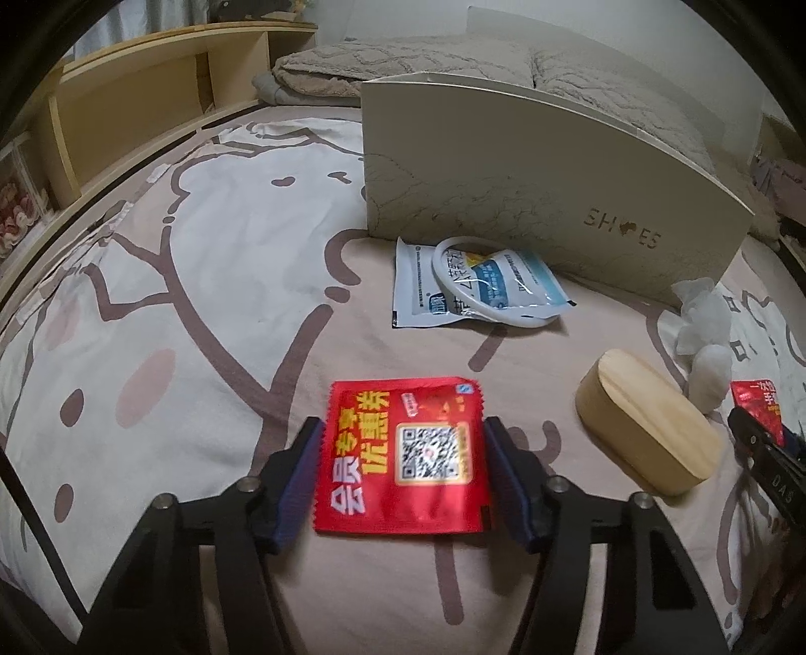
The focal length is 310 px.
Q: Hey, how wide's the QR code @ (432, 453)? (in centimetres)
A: 2.5 centimetres
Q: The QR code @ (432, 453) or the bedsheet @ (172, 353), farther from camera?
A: the bedsheet
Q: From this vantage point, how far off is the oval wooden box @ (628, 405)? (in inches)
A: 4.0 inches
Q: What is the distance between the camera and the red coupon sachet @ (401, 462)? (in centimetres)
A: 10.2 centimetres
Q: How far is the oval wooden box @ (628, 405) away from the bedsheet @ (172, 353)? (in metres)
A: 0.218 metres
